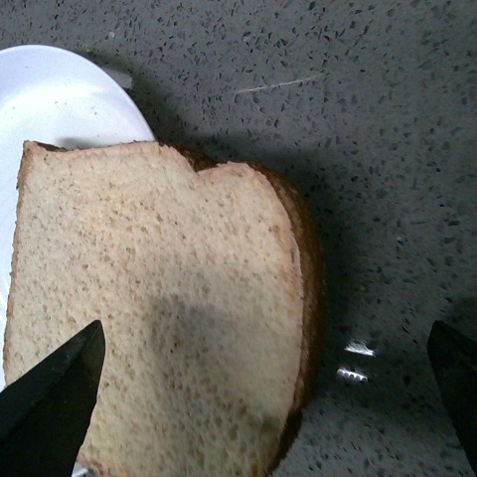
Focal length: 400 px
Taken left-right from the claw, the plate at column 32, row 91 is located 9.6 cm to the left.
The arm brings its fingertips to the bread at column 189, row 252 by translating the gripper 1.8 cm to the left, 1.3 cm up and 1.7 cm forward.
Measured along the approach axis, the fingertips are short of the plate by 11.2 cm.
From the hand camera's perspective, the plate is offset from the gripper centerline by 4.0 cm up.
